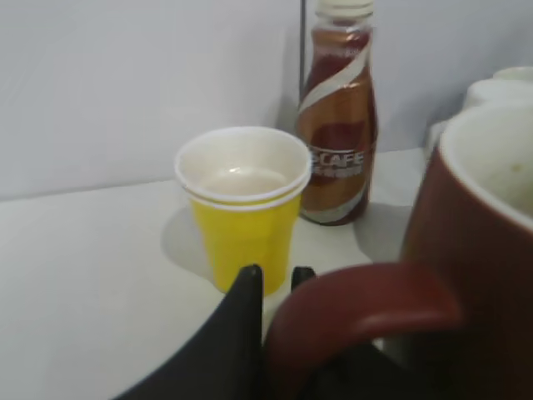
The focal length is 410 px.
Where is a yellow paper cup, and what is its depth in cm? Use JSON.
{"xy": [243, 209], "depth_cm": 19.6}
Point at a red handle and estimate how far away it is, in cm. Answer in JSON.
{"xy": [366, 304], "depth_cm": 6.9}
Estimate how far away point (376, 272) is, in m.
0.08
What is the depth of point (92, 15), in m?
0.27
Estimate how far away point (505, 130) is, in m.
0.09
